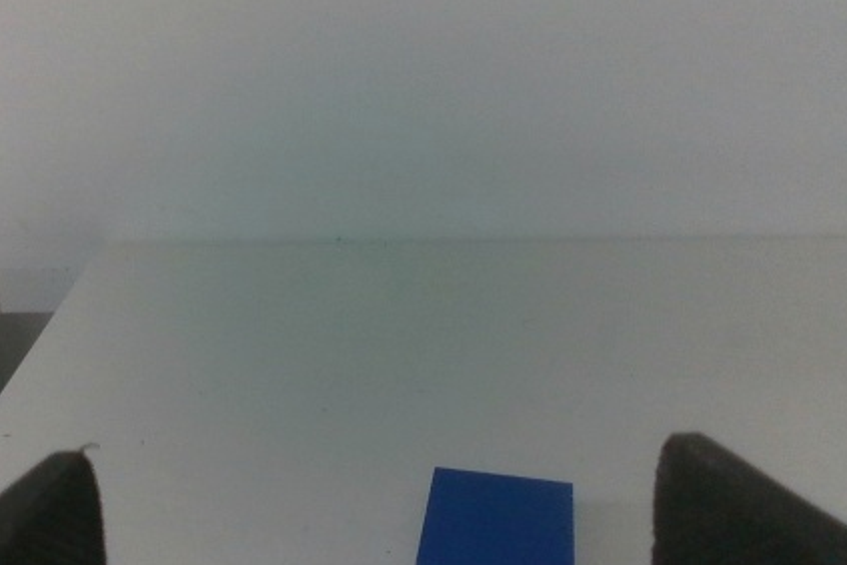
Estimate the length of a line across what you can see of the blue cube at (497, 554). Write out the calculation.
Actual size: about 4.9 cm
Edges: (419, 551), (573, 557)
Size in pixels = sqrt((573 - 419)^2 + (557 - 551)^2) = 154 px
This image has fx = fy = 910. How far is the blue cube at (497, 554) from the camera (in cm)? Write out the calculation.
Distance from the camera = focal length * actual size / size in pixels = 910 * 4.9 / 154 = 29.0 cm
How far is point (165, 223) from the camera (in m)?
0.641
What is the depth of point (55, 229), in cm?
64.7
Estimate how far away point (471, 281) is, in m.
0.581
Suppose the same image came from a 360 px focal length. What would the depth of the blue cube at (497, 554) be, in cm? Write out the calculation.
Distance from the camera = focal length * actual size / size in pixels = 360 * 4.9 / 154 = 11.5 cm
